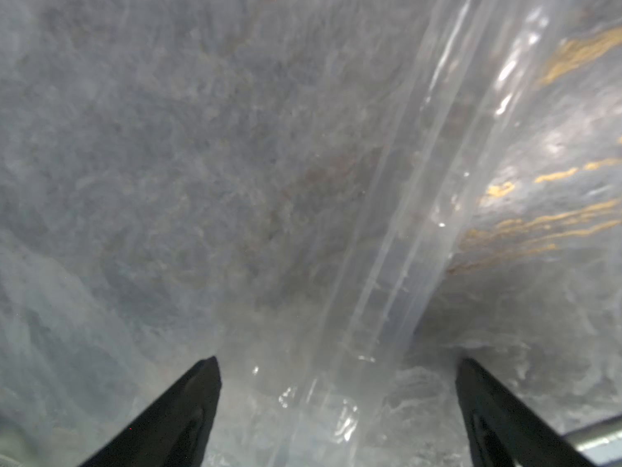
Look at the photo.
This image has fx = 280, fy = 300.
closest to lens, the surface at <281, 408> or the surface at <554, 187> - The surface at <554, 187>.
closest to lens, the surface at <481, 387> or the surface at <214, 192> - The surface at <481, 387>.
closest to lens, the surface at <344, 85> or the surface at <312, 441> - The surface at <344, 85>.
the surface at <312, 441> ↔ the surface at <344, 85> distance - 14.0 cm.
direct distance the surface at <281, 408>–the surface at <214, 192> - 9.5 cm.
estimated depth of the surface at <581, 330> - 7.6 cm.
